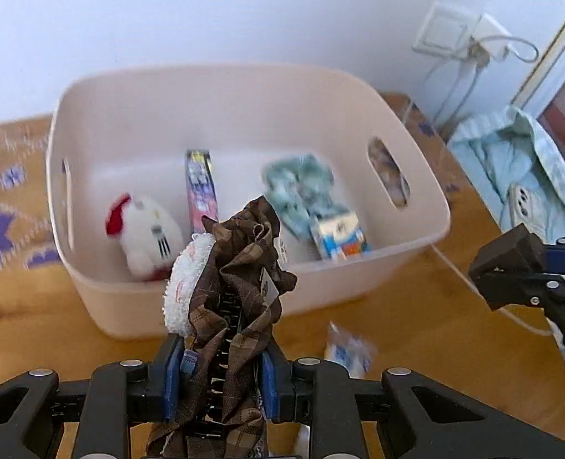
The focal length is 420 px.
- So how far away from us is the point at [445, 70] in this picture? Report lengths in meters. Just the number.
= 0.59
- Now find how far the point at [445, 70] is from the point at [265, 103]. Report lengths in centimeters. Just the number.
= 36
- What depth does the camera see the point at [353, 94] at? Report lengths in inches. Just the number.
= 16
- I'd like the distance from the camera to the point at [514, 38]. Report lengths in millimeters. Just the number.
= 515
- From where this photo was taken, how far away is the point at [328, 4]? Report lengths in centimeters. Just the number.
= 44
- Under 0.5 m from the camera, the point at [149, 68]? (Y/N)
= Y
